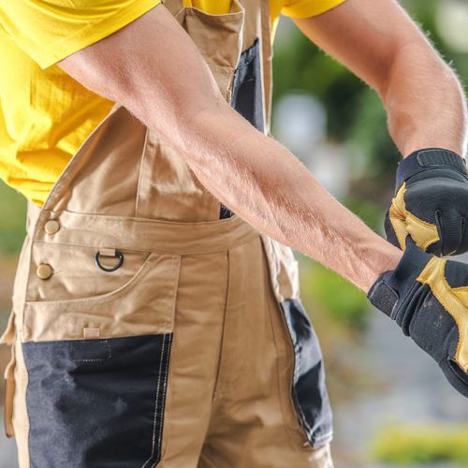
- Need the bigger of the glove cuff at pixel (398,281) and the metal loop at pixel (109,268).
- The glove cuff
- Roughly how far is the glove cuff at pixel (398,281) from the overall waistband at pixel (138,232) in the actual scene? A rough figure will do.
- 0.5 meters
